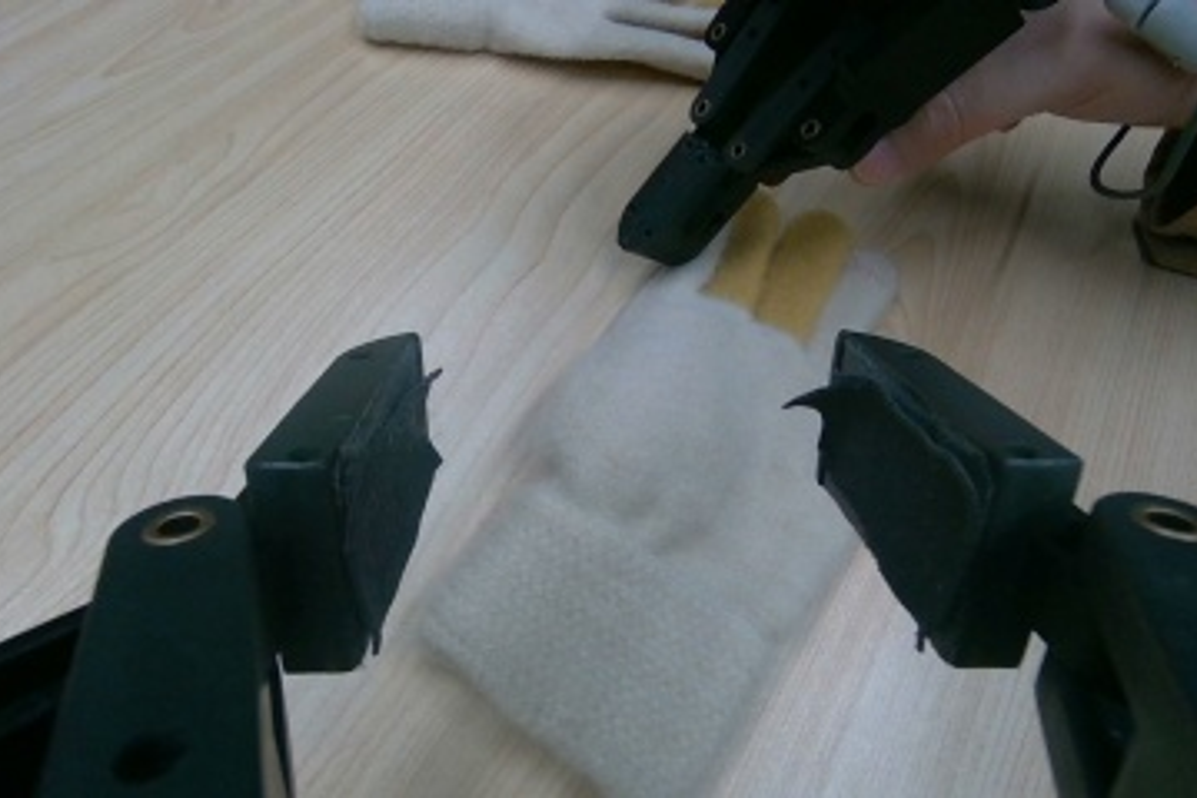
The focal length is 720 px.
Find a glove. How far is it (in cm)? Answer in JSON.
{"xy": [623, 600], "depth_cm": 17.2}
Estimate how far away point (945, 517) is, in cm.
8.0
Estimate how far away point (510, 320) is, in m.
0.233
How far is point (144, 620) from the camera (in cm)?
6.0
